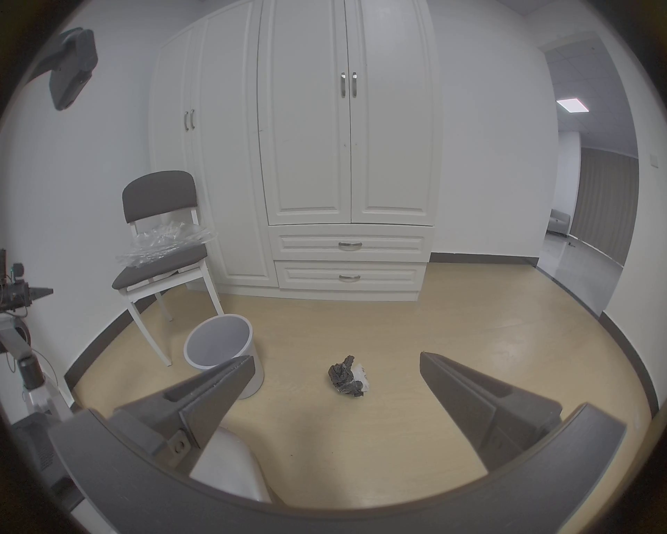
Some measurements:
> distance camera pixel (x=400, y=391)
0.532 m.
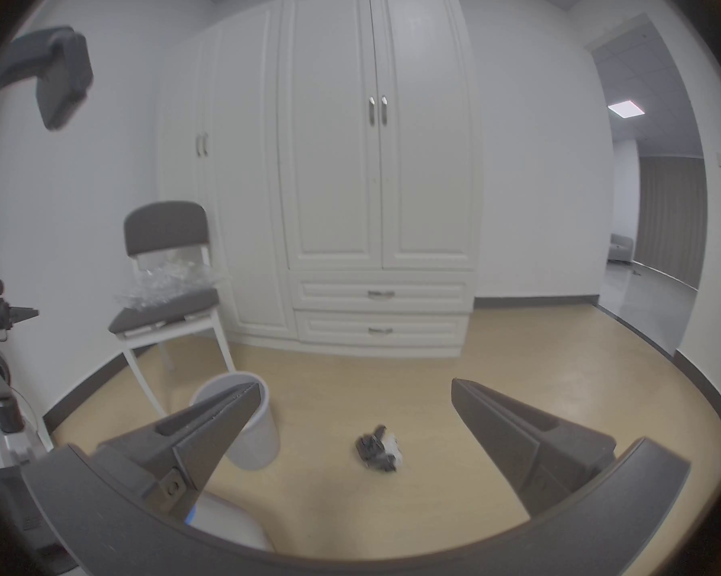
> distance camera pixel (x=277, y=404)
0.715 m.
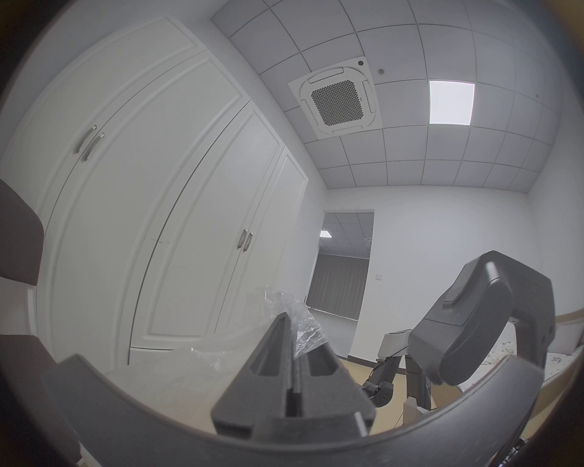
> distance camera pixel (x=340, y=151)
2.184 m.
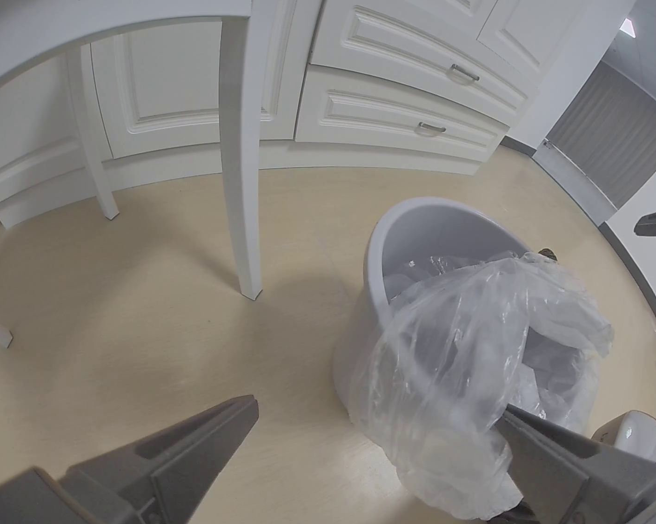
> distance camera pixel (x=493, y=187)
0.908 m.
